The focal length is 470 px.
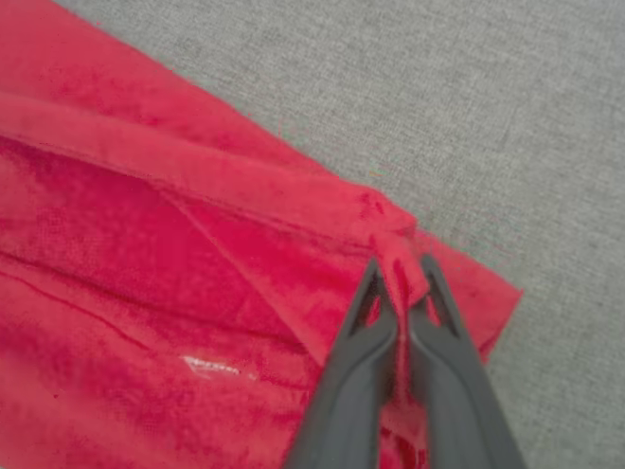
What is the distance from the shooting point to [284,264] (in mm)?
168

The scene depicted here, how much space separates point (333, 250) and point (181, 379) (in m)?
0.067

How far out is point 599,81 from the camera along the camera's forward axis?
0.174 meters

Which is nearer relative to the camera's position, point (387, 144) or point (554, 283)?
point (554, 283)

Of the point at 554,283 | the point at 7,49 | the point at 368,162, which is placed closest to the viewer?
the point at 554,283

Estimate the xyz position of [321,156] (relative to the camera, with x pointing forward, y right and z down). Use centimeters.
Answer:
(18.0, 0.4, -3.0)

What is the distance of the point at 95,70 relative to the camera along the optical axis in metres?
0.204

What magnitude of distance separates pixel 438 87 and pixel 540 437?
13.6 centimetres

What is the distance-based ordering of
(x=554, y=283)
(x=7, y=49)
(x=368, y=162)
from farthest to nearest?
(x=7, y=49) → (x=368, y=162) → (x=554, y=283)

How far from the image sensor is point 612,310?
14.9 cm

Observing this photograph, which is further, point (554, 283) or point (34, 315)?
point (34, 315)

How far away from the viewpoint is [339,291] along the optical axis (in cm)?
16.0

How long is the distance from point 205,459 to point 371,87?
0.486ft

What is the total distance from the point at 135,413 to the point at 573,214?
170mm

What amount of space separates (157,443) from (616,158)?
19.6cm

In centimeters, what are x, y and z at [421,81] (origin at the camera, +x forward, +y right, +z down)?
(18.3, 4.4, -6.2)

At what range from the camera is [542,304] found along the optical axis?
0.502ft

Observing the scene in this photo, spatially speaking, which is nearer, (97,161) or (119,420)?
(119,420)

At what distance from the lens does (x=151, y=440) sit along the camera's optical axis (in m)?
0.163

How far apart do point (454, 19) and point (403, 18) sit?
2.2 cm

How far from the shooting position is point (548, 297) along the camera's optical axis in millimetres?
153

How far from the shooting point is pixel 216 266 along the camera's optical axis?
17.4cm

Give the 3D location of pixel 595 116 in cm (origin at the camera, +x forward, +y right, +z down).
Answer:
(17.0, 11.3, -4.8)
